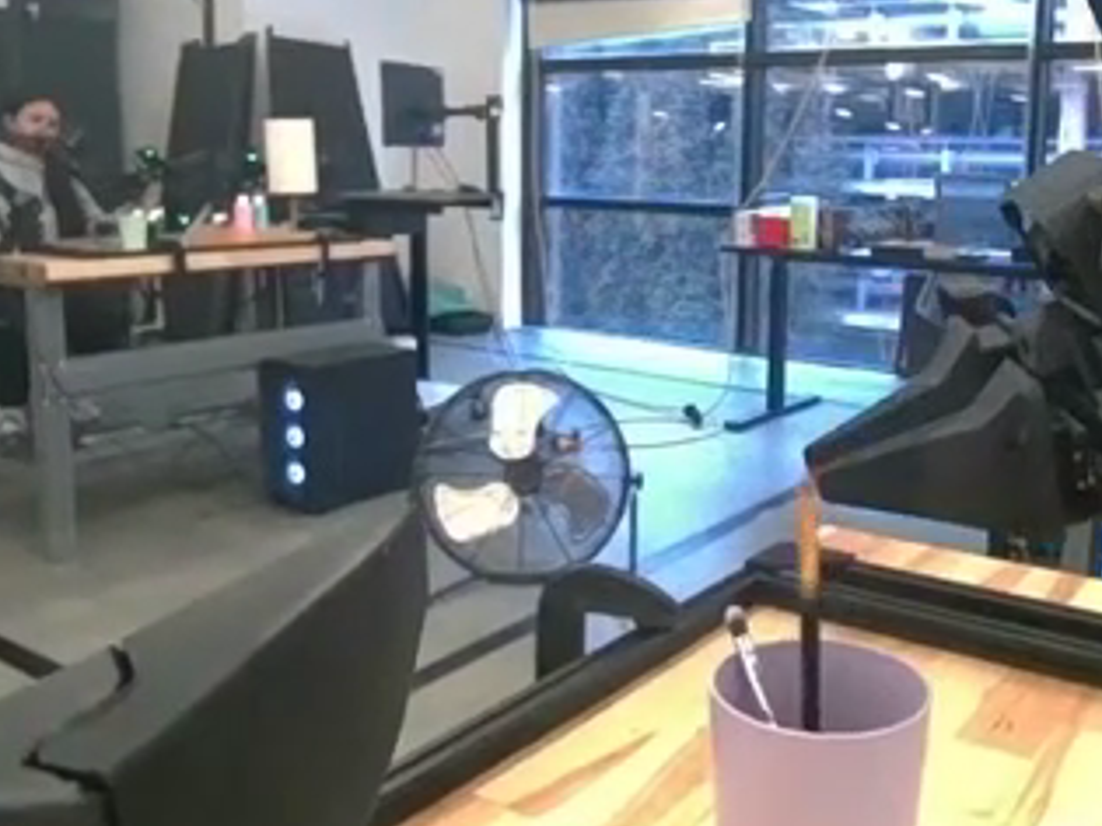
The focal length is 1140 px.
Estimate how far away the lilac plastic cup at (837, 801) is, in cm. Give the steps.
Real size ≈ 6.8 cm
Endpoints: (715, 801), (918, 801)
Apparent size = 918 - 715 = 203 px
Distance from the camera = focal length * real size / apparent size = 1140 * 6.8 / 203 = 38.2 cm
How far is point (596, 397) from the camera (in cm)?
314.0
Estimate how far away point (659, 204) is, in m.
5.61
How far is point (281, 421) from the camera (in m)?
3.70
